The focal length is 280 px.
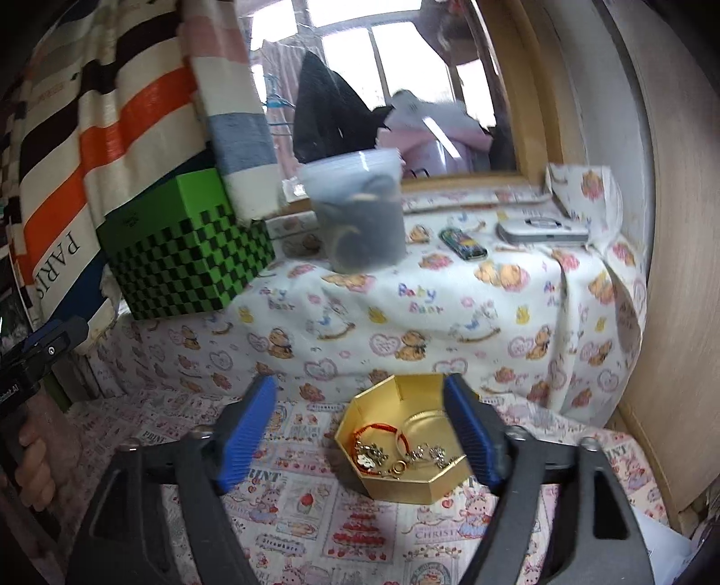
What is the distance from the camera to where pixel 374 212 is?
0.22 meters

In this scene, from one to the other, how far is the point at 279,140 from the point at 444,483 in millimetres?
888

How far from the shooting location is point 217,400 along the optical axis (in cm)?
32.7

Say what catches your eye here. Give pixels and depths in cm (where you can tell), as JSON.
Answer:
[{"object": "lidded translucent tub", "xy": [360, 211], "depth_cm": 22.0}, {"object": "red cord bracelet", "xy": [383, 429]}, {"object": "baby-bear cloth", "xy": [450, 315], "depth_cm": 22.5}, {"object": "gold octagonal box", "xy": [405, 450], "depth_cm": 22.3}]

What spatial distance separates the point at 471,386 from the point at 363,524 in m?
0.18

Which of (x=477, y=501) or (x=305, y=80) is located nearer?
(x=477, y=501)

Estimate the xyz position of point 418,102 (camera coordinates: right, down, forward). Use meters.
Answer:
(0.086, -0.295, 0.321)

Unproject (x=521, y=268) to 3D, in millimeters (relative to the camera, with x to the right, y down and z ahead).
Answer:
(135, -29, 202)

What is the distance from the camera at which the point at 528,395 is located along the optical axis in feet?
0.85

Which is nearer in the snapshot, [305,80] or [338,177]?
[338,177]

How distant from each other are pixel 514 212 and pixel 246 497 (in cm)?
41.9

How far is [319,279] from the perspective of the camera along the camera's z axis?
0.25m

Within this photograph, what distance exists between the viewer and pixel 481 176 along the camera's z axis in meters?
0.32

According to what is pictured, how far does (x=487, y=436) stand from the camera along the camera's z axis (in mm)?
69

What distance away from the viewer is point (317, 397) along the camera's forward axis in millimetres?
307

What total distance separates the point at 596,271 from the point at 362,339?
23.5 cm

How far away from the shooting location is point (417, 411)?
0.27 m

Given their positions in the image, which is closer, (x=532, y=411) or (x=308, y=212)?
(x=532, y=411)
